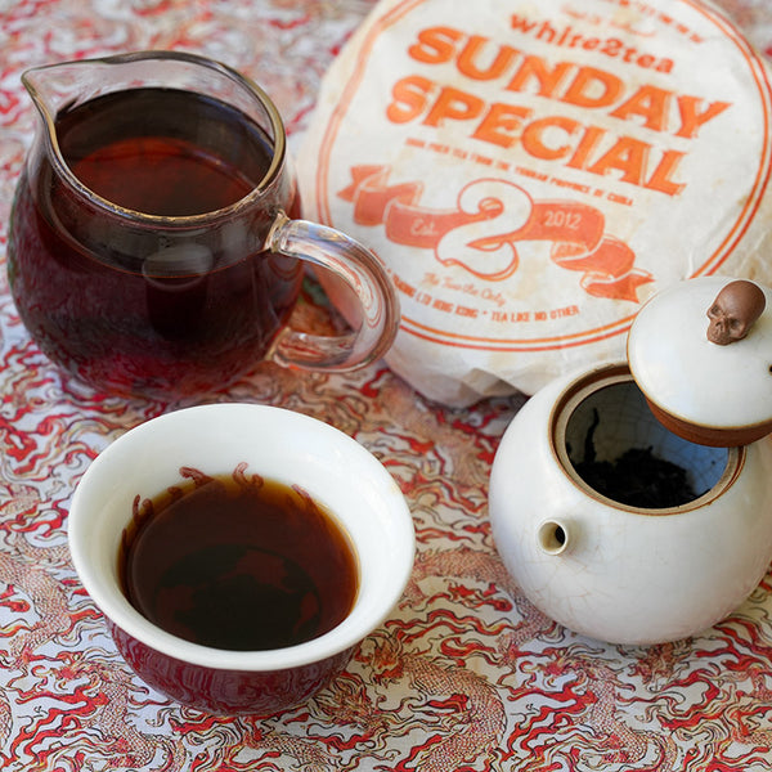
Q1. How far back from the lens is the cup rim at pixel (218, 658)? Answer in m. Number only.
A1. 0.39

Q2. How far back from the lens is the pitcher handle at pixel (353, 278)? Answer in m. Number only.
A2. 0.46

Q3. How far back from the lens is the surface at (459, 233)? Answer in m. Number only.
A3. 0.50

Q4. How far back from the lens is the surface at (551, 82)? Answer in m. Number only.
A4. 0.52

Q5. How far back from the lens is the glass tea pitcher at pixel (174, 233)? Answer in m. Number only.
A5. 0.44

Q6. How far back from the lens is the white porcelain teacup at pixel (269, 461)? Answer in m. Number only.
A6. 0.44

